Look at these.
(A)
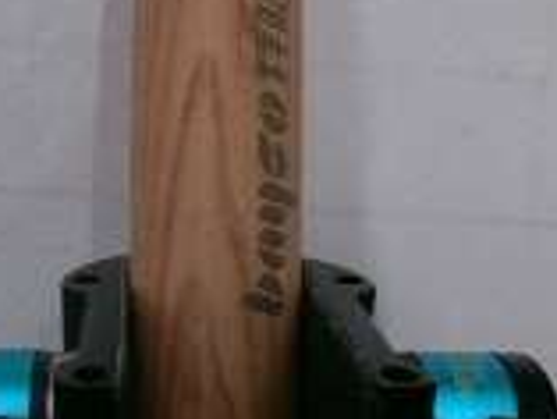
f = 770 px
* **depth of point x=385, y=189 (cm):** 11.5
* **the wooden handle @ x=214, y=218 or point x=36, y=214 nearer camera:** wooden handle @ x=214, y=218
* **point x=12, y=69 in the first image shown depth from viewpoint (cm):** 10.4
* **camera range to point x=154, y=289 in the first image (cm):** 8.2
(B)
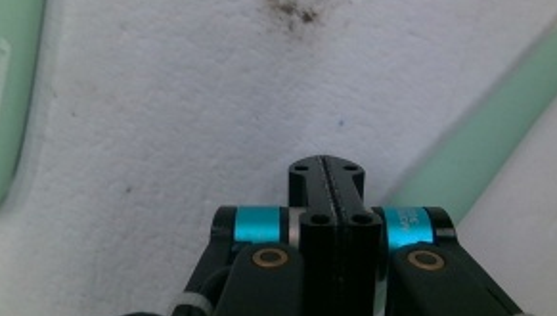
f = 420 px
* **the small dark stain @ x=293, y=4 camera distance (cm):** 11.0
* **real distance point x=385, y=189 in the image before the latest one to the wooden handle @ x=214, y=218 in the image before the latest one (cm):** 4.0
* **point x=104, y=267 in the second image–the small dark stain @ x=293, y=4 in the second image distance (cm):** 8.7
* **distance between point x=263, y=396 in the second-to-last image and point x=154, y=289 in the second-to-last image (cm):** 1.6
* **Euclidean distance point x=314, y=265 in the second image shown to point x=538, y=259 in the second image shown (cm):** 7.3
